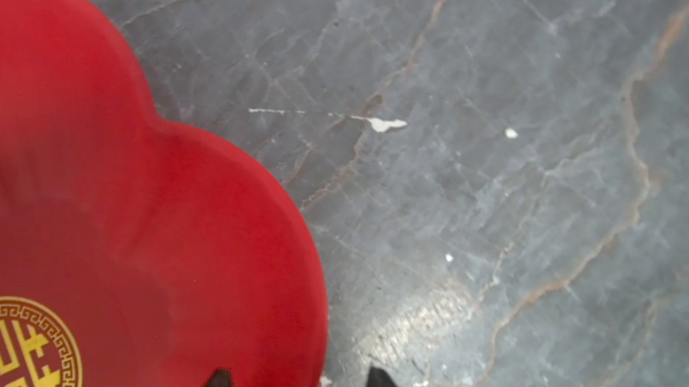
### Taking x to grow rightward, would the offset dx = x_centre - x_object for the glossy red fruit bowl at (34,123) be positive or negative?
positive

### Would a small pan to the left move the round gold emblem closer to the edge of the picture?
no

